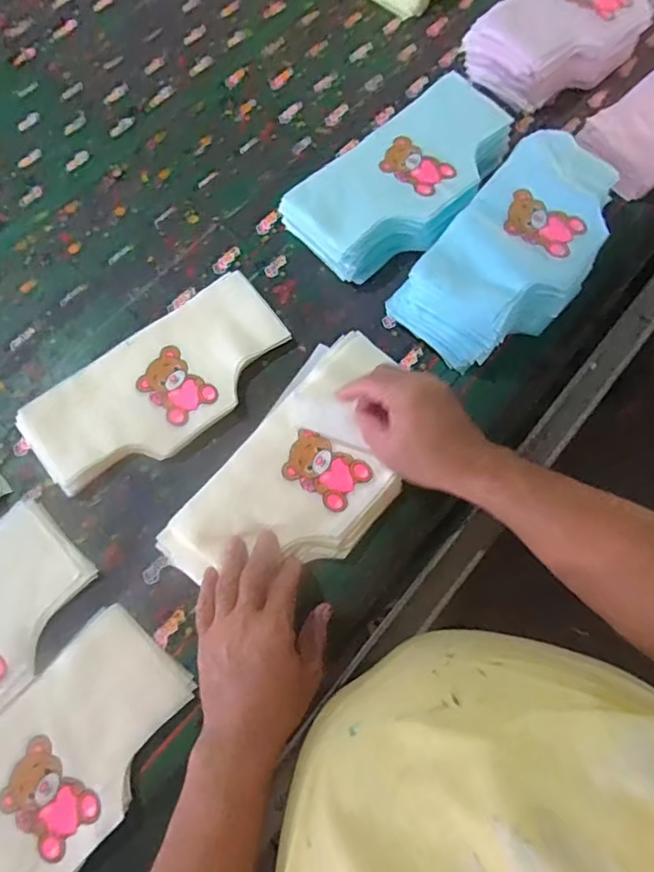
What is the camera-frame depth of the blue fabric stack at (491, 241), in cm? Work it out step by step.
Edges: (601, 160), (437, 354)
True size parallel to the image plane ≈ 28.9 cm
Size in the image = √((601 − 437)² + (354 − 160)²) = 254 px
Focal length ≈ 530 px
Depth = focal length × true size ÷ size in the image = 530 × 28.9 ÷ 254 = 60.3 cm
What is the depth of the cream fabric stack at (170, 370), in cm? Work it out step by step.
Edges: (41, 464), (276, 313)
True size parallel to the image plane ≈ 30.3 cm
Size in the image = √((276 − 41)² + (464 − 313)²) = 279 px
Depth = focal length × true size ÷ size in the image = 530 × 30.3 ÷ 279 = 57.6 cm
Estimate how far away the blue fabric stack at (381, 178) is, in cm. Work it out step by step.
Edges: (314, 254), (506, 112)
True size parallel to the image plane ≈ 29.0 cm
Size in the image = √((506 − 314)² + (254 − 112)²) = 239 px
Depth = focal length × true size ÷ size in the image = 530 × 29.0 ÷ 239 = 64.3 cm
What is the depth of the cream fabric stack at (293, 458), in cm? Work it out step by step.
Edges: (389, 357), (196, 584)
True size parallel to the image plane ≈ 30.4 cm
Size in the image = √((389 − 196)² + (584 − 357)²) = 298 px
Depth = focal length × true size ÷ size in the image = 530 × 30.4 ÷ 298 = 54.1 cm
